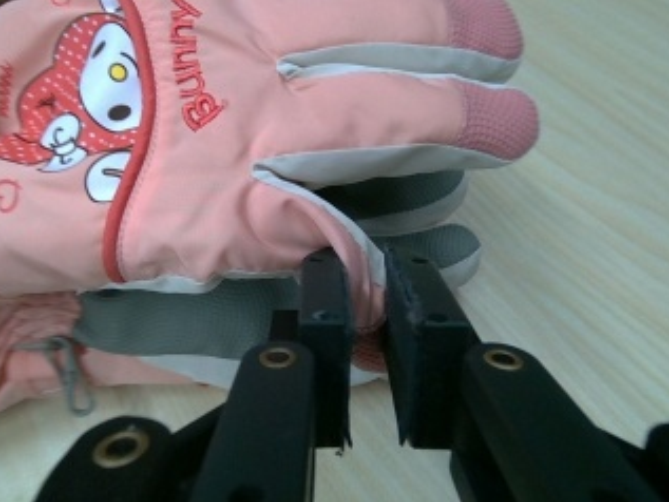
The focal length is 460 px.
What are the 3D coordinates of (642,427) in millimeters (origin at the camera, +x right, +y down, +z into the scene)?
(109, 63, 166)

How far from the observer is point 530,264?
0.20m

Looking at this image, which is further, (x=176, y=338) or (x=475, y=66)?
(x=176, y=338)

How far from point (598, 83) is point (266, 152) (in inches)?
9.05

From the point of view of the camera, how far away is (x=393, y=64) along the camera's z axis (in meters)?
0.12

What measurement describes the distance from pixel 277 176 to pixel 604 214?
0.17 metres

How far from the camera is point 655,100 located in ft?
0.81

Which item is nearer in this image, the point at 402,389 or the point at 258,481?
the point at 258,481

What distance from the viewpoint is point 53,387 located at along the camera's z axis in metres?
0.15

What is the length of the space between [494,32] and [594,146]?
135 mm

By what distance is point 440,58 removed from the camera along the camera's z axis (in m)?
0.12

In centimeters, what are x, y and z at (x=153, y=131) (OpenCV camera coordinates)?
(-4.0, -2.6, 9.9)

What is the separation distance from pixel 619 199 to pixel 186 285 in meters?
0.20

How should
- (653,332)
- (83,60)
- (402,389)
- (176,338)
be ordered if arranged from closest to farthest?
(402,389), (83,60), (176,338), (653,332)

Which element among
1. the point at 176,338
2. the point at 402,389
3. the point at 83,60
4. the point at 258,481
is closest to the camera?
the point at 258,481

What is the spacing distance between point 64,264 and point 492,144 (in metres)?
0.10

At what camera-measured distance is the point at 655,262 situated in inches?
7.81

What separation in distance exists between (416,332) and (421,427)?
17 mm

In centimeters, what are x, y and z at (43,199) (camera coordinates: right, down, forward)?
(-6.3, -1.1, 9.6)

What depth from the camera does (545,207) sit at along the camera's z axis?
210mm

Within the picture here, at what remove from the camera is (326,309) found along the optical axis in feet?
0.26

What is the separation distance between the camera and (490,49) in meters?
0.12

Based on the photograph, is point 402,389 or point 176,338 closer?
point 402,389
